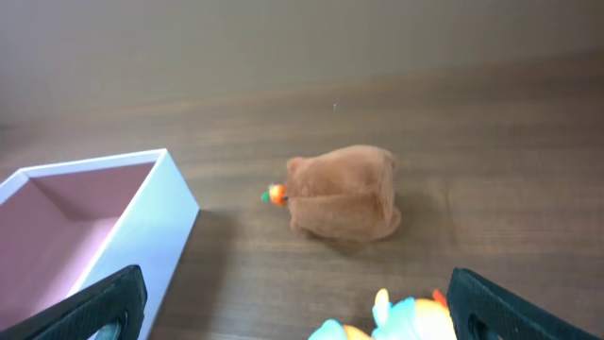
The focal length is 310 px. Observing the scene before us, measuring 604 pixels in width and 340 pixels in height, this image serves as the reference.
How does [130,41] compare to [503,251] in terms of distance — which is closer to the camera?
[503,251]

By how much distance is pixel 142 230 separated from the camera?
26.8 centimetres

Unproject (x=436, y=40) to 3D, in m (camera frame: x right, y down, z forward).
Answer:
(0.233, -0.219, 0.516)

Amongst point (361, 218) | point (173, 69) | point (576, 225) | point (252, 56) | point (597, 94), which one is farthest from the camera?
point (173, 69)

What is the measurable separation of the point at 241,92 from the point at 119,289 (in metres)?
0.585

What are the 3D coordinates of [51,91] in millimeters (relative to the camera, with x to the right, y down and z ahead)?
(-570, -179, 697)

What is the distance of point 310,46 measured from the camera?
1.814 ft

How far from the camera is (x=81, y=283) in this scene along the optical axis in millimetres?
203

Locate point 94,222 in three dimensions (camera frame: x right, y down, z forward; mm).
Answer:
(-262, 68, 390)

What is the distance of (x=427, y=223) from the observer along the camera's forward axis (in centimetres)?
29.7

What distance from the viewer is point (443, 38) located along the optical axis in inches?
20.19

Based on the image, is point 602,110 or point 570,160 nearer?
point 570,160

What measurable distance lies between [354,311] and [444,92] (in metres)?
0.390

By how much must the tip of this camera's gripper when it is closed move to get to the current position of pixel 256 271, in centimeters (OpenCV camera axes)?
(-4.0, 6.2, 19.5)

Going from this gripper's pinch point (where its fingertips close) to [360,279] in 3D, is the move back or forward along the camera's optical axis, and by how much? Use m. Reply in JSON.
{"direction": "forward", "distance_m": 0.170}

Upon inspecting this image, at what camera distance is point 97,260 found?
218 millimetres

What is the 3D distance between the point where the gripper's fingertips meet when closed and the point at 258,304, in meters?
0.190

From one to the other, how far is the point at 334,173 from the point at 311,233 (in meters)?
0.092

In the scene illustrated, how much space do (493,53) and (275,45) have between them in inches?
14.92

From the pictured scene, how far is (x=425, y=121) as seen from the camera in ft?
1.424

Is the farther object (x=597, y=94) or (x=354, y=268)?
(x=597, y=94)

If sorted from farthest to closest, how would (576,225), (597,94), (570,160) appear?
(597,94)
(570,160)
(576,225)

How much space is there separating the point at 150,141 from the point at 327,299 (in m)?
0.437

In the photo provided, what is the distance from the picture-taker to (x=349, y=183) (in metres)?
0.241

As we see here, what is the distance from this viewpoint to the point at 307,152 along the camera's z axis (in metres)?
0.429

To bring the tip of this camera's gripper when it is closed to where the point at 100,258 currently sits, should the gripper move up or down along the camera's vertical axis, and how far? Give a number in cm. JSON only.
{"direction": "down", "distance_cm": 3.0}

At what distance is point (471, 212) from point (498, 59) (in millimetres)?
370
